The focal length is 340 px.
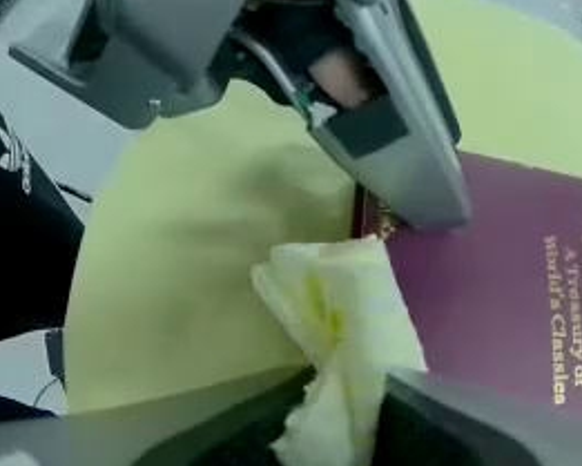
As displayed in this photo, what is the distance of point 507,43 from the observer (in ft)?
0.816

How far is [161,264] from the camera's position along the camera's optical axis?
17.8 centimetres

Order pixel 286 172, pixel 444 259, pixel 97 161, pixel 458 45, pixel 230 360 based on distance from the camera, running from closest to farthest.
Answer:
1. pixel 444 259
2. pixel 230 360
3. pixel 286 172
4. pixel 458 45
5. pixel 97 161

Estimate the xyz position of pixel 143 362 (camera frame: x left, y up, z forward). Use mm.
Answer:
(74, -64, 162)

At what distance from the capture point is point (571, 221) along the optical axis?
0.452 ft

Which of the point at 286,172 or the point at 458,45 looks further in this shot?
the point at 458,45

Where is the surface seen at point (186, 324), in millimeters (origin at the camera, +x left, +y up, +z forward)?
(53, -46, 167)

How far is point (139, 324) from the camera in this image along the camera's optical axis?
16.8 cm

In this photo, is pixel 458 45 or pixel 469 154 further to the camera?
pixel 458 45

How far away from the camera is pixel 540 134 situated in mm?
213

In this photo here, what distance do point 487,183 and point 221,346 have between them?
153 mm

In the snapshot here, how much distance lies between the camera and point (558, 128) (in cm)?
21.5

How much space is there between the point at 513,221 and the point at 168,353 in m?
0.180

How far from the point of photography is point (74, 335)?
16.5 cm

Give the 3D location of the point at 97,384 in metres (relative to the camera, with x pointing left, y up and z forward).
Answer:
(0.099, -0.077, 0.158)

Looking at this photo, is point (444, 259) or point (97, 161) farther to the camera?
point (97, 161)

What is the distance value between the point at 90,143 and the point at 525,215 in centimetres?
134.9

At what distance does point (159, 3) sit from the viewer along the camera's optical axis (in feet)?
0.264

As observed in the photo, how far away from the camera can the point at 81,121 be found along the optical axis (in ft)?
3.824

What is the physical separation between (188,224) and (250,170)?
1.86 inches

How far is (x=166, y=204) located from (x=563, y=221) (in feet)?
0.709

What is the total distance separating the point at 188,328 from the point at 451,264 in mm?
128

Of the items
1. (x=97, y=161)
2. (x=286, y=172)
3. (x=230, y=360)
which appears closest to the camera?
(x=230, y=360)
